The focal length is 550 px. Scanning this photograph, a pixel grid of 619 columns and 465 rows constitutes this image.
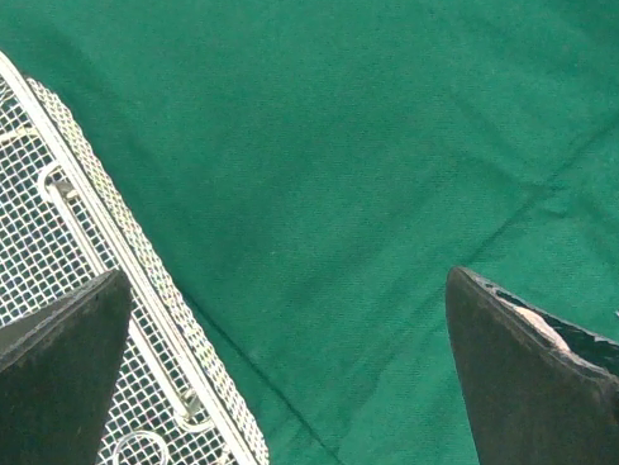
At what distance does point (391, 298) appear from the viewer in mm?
286

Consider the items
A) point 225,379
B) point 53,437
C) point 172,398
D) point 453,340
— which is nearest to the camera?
point 53,437

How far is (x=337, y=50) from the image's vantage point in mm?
289

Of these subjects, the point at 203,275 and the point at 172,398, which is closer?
the point at 172,398

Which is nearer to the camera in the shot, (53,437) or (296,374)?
(53,437)

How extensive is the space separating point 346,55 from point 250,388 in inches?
7.15

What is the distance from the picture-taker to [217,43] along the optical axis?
28.8 cm

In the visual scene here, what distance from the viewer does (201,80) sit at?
28.7 cm

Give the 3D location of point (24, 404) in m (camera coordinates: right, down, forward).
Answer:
(-0.047, 0.028, 0.090)

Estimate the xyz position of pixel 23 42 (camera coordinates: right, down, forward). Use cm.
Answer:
(-15.5, -10.3, 28.7)

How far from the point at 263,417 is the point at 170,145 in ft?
0.49

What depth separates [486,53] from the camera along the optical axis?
0.951ft

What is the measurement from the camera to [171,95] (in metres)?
0.29

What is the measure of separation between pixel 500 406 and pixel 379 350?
17.5 centimetres

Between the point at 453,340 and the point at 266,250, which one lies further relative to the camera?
the point at 266,250

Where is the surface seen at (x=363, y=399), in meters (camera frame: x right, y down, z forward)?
(0.028, 0.085, 0.284)

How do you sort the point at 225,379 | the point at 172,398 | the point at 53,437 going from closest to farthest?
the point at 53,437 → the point at 172,398 → the point at 225,379

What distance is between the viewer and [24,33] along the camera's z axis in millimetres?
287

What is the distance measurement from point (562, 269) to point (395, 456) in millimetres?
129

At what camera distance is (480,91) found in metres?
0.29

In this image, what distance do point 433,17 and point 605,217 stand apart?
0.14m

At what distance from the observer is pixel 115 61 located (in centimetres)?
28.7

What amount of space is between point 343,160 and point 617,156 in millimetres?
143
